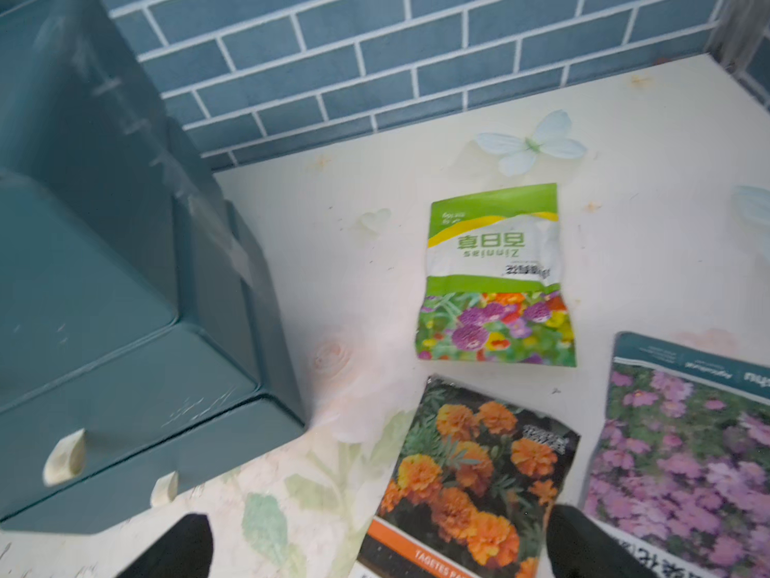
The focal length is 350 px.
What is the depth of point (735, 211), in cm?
29.8
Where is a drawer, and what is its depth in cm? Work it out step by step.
Pixel: (255, 427)
Edges: (37, 531), (287, 412)
Span in pixels = √((287 − 37)² + (531 − 412)²) = 277 px
True span ≈ 19.3 cm
Distance = focal length × true span / span in pixels = 350 × 19.3 / 277 = 24.4 cm
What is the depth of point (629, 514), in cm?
20.5
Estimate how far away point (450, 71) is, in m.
0.445
